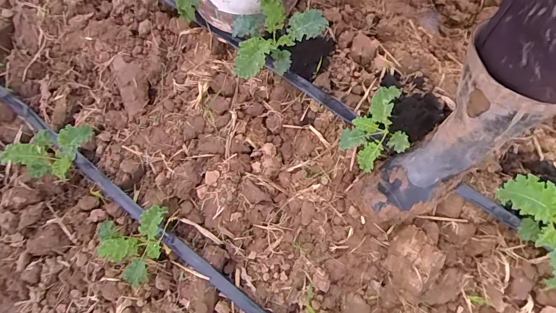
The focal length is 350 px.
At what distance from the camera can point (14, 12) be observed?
0.779 m

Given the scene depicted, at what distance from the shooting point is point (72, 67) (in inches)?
30.22

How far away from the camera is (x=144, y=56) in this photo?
2.374 ft

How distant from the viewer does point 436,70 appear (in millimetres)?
692

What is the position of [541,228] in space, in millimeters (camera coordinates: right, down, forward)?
(396, 108, 520)

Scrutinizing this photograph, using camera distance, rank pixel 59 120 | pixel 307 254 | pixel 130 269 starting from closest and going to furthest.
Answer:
1. pixel 130 269
2. pixel 307 254
3. pixel 59 120

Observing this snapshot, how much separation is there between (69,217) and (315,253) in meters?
0.465

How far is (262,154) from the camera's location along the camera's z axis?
2.153 ft

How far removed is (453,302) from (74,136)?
27.43 inches

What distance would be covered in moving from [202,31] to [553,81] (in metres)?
0.588

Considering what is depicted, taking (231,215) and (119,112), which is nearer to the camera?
(231,215)

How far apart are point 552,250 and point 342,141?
0.351 meters

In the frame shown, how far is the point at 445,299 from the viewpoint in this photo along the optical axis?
0.576 meters

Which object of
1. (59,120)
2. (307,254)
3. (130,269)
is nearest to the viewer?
(130,269)

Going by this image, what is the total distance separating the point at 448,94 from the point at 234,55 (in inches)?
16.77

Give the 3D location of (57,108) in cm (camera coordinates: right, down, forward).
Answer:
(-44.8, -9.7, 70.5)

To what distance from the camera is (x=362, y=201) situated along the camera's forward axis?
21.96 inches

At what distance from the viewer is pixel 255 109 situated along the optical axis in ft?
2.206

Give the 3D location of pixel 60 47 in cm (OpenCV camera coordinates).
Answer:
(-49.6, -25.0, 79.3)

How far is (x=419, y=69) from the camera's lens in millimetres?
686

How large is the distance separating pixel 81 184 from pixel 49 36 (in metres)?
0.366

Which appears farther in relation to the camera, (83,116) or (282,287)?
(83,116)

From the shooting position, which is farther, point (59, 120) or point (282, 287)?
point (59, 120)
